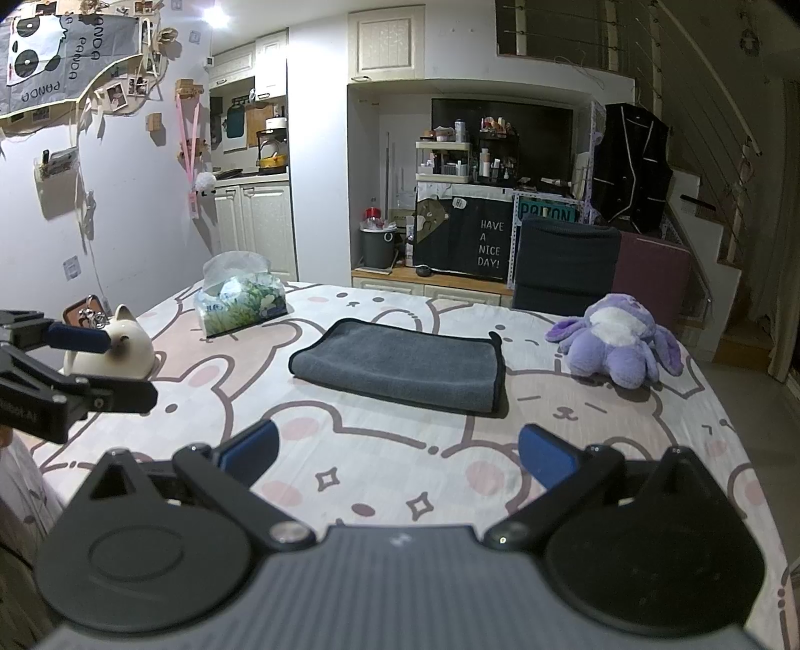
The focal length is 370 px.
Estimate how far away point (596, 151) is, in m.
1.61
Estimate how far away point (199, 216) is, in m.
1.19
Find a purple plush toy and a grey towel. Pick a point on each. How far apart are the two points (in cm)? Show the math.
Purple plush toy: at (615, 337), depth: about 50.9 cm
Grey towel: at (451, 373), depth: about 53.1 cm
Offset across the image: about 26.5 cm
Depth offset = 53.1 - 50.9 = 2.2 cm
Distance = sqrt(offset across the image^2 + depth offset^2) = sqrt(26.5^2 + 2.2^2) = 26.6 cm
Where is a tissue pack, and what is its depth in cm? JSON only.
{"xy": [240, 294], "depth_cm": 64.9}
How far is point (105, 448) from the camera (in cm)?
37.1
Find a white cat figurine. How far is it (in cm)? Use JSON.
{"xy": [131, 355], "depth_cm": 48.2}
